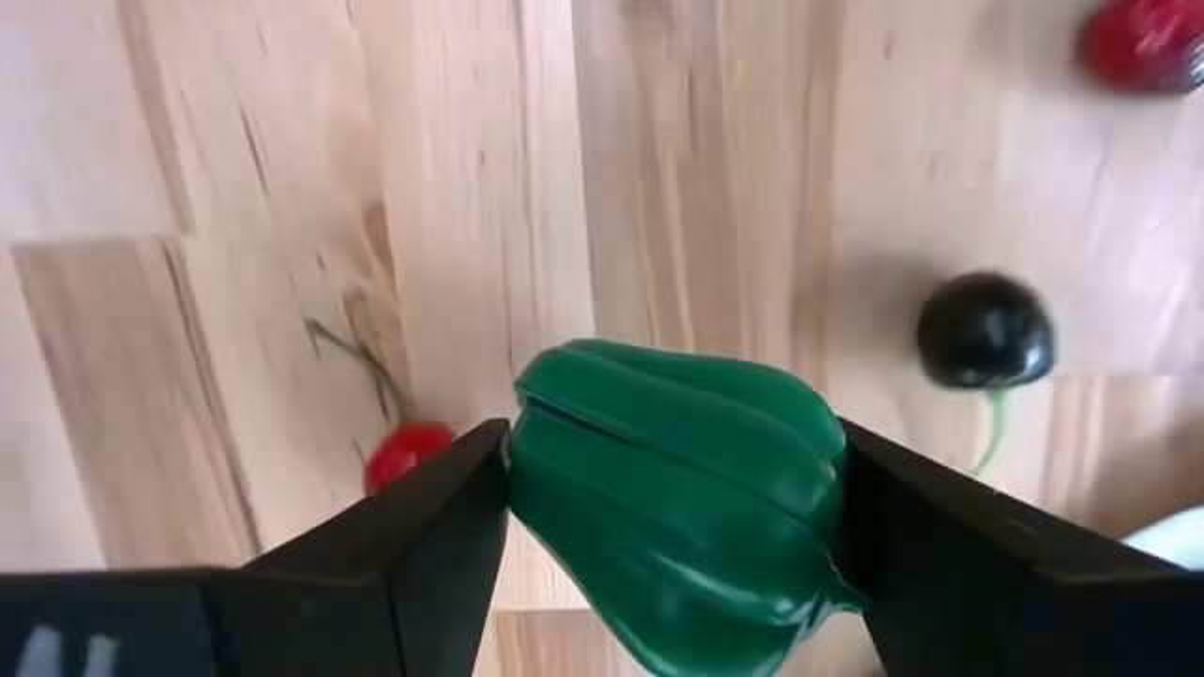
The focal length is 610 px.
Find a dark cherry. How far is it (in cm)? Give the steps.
Pixel: (988, 346)
Opposite edges: (986, 273), (986, 388)
Apparent size = 388 - 273 = 115 px
Real size: about 2.3 cm
Depth = focal length * real size / apparent size = 610 * 2.3 / 115 = 12.2 cm
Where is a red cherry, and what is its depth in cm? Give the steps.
Pixel: (420, 439)
Opposite edges: (366, 474), (441, 424)
Apparent size = sqrt((441 - 366)^2 + (474 - 424)^2) = 90 px
Real size: about 1.9 cm
Depth = focal length * real size / apparent size = 610 * 1.9 / 90 = 12.9 cm
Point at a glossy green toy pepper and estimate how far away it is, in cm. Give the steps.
Pixel: (680, 448)
Opposite edges: (512, 508), (841, 508)
Apparent size = 841 - 512 = 329 px
Real size: about 4.9 cm
Depth = focal length * real size / apparent size = 610 * 4.9 / 329 = 9.1 cm
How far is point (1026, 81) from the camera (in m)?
0.125
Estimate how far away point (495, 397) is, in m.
0.145
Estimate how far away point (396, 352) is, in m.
0.143
